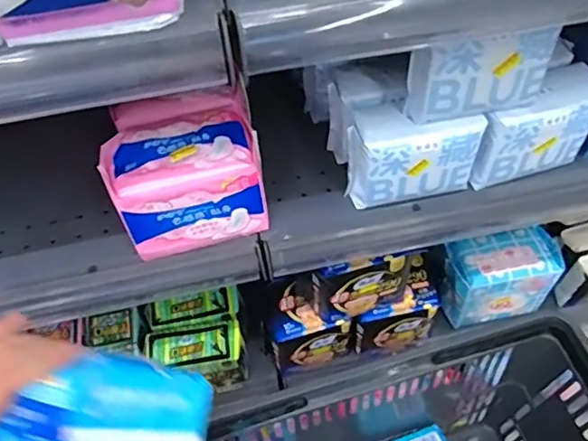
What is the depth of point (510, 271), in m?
0.713
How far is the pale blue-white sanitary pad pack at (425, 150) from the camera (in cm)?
50.0
